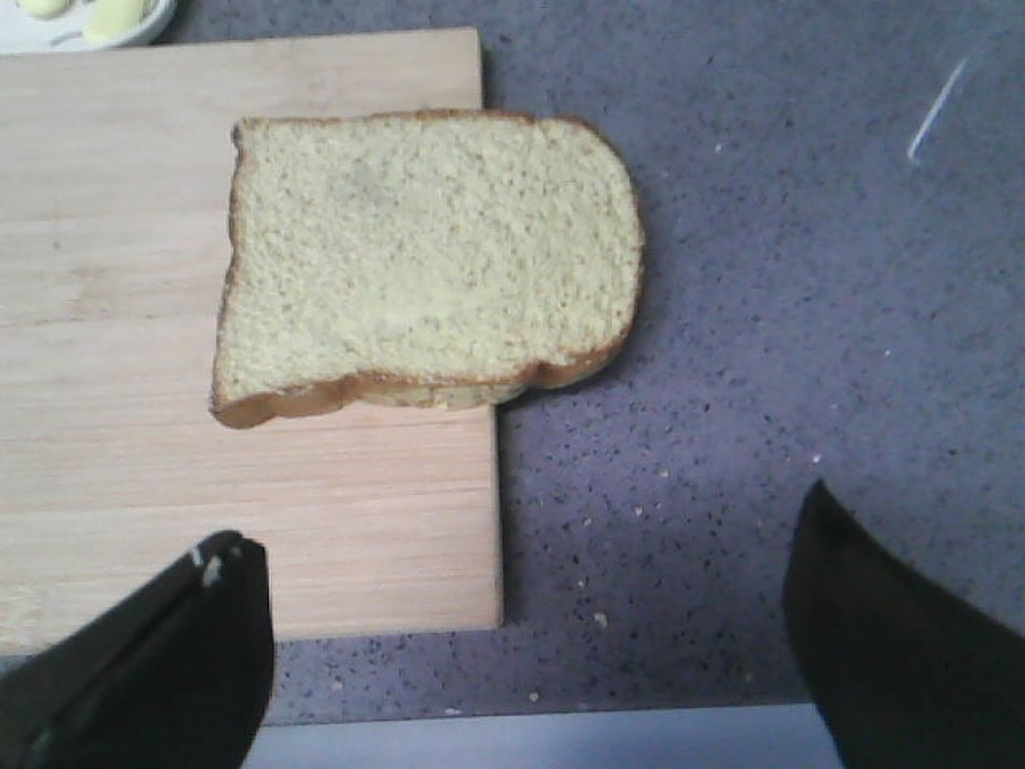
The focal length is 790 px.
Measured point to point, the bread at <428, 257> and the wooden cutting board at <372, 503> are 8cm apart.
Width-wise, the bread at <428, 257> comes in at 14cm.
